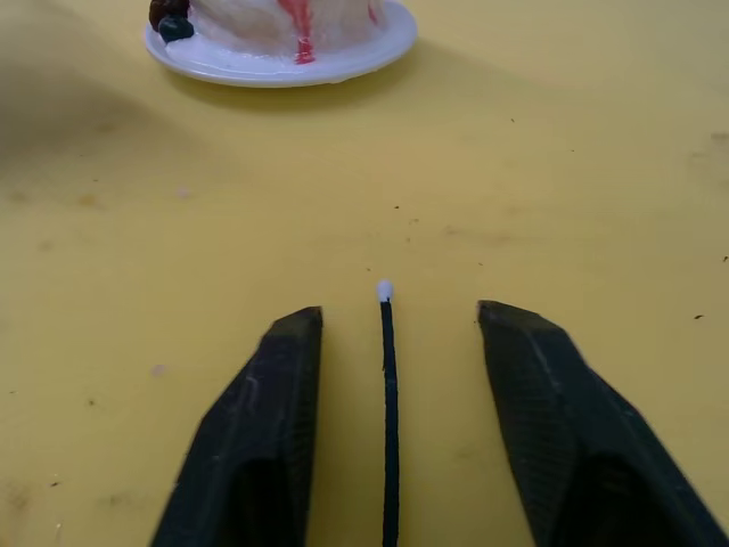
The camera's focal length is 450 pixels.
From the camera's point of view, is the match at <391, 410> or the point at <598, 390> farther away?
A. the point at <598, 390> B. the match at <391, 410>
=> B
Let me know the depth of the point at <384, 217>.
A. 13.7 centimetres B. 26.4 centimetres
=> A
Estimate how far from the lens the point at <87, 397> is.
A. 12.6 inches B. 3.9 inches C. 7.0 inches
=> B
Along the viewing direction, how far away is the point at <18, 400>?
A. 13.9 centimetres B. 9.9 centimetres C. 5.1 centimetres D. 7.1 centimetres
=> B
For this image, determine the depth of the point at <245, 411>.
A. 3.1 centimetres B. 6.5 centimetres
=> B
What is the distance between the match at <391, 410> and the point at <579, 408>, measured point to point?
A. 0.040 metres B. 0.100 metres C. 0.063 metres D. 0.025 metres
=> A
